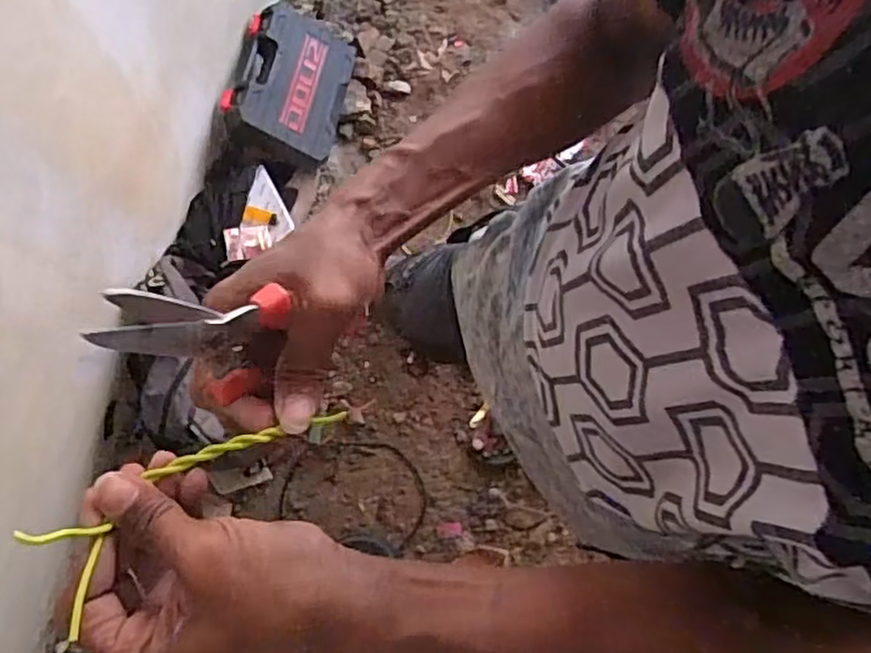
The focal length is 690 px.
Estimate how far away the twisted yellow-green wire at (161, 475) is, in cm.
30.4
